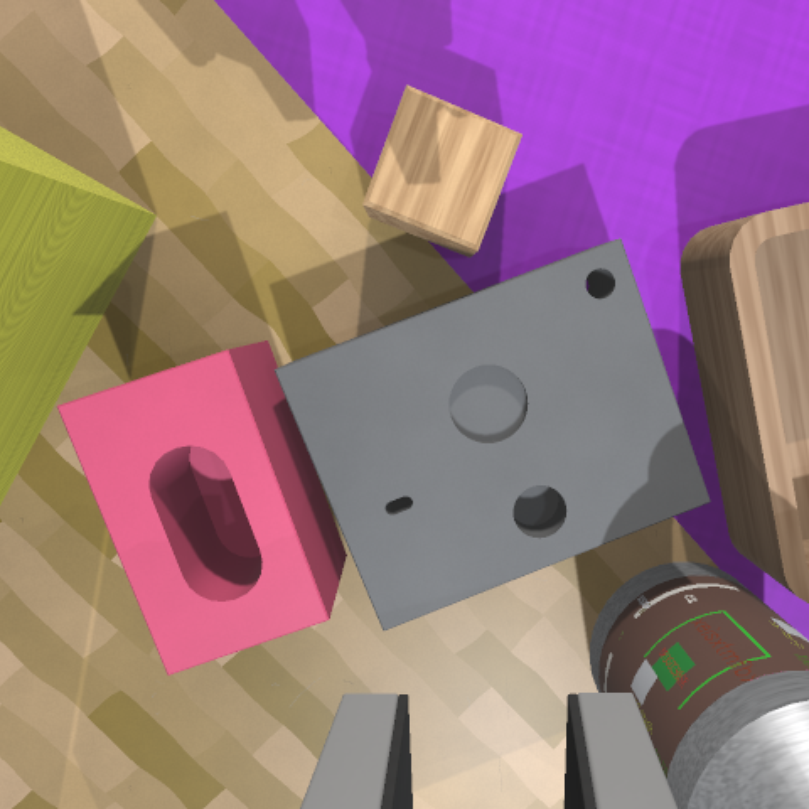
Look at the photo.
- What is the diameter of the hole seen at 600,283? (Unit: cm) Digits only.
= 0.9
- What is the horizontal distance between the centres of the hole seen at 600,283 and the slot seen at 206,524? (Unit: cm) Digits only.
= 12.9
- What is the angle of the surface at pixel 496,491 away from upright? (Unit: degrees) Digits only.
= 90
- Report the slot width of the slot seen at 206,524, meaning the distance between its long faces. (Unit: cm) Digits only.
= 2.2
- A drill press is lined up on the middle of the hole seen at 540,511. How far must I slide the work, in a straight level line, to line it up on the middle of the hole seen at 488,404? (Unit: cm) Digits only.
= 3.7
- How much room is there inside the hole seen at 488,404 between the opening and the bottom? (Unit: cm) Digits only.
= 0.3
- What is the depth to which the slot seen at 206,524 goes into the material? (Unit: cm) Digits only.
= 3.8
